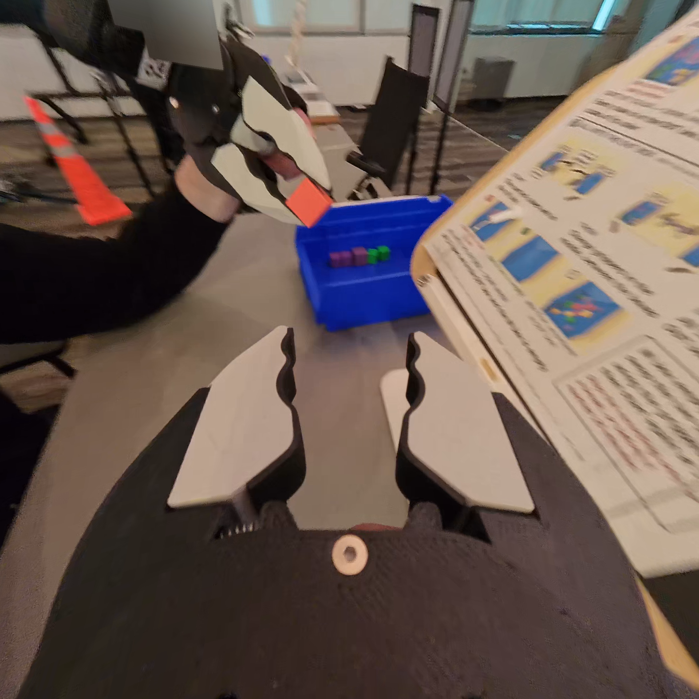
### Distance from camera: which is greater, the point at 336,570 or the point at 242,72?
The point at 242,72.

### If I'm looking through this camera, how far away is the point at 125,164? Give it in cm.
303.0 centimeters.

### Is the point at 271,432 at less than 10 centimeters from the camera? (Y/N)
Y.

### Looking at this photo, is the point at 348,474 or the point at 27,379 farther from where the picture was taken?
The point at 27,379.

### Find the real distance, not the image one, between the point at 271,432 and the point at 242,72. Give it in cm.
27.1 centimeters.

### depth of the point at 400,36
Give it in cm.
390.1 centimeters.

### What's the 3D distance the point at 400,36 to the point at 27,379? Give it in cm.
545.1 centimeters.

